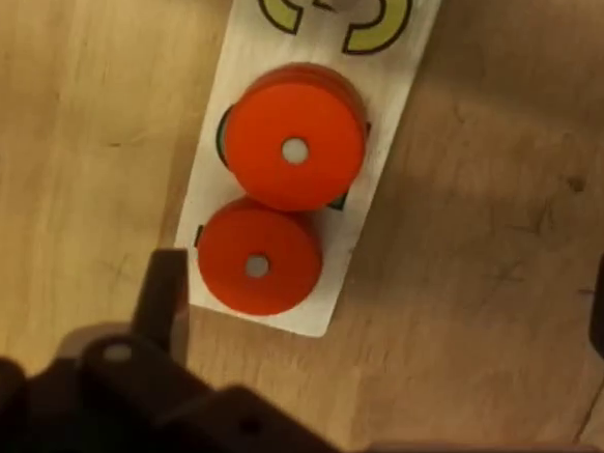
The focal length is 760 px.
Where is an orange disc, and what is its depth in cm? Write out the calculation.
Position in the image: (259, 247)
Edges: (197, 239), (316, 281)
Size in pixels = √((316 - 197)² + (281 - 239)²) = 126 px
Physical size ≈ 3.6 cm
Distance = focal length · physical size / size in pixels = 760 · 3.6 / 126 = 21.7 cm
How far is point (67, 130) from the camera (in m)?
0.236
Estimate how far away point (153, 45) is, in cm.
22.4
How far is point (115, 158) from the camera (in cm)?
23.8
